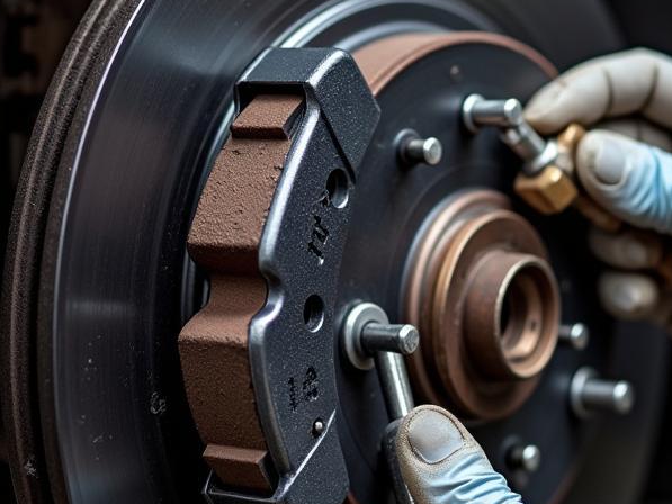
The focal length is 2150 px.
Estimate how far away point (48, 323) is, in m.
0.560
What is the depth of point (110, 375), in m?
0.576
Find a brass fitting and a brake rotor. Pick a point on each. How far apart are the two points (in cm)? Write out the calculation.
Brass fitting: at (562, 183), depth ≈ 68.3 cm
Brake rotor: at (149, 287), depth ≈ 58.7 cm
Difference across the image ≈ 12.3 cm
Depth difference = 68.3 - 58.7 = 9.6 cm
Distance = √(difference across the image² + depth difference²) = √(12.3² + 9.6²) = 15.6 cm
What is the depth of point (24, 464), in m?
0.567
